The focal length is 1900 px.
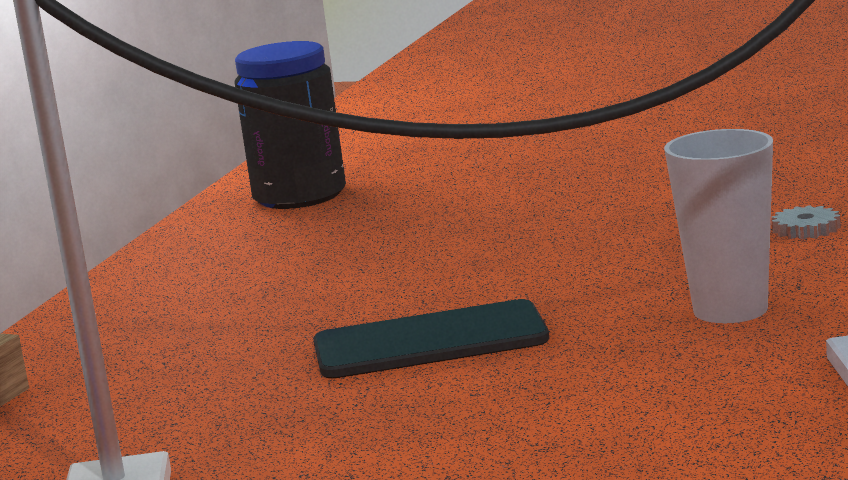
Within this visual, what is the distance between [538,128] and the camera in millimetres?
1000

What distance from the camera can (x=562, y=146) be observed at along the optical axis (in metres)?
1.634

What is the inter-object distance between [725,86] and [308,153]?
1.452ft

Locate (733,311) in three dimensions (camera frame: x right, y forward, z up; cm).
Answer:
(19.5, 119.5, -4.5)

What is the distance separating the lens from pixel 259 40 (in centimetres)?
236.2

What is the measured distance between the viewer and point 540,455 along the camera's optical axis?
1045 mm

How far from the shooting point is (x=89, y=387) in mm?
1027

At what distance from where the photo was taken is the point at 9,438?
115.9 centimetres

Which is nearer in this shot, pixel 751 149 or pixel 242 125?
pixel 751 149

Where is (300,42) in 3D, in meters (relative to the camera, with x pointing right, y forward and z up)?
(-0.102, 1.568, 0.163)

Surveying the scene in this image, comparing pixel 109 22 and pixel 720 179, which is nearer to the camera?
pixel 720 179

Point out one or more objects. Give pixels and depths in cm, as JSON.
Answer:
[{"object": "phone", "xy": [429, 338], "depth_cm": 121.2}, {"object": "gear", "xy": [806, 222], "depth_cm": 133.8}]

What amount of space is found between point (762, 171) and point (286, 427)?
0.330 metres

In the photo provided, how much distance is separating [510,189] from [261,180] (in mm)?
203

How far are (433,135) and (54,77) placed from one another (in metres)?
0.998

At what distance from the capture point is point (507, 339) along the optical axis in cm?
119.6

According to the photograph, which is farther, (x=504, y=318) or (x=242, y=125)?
(x=242, y=125)

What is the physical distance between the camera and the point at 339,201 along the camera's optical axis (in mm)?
1556
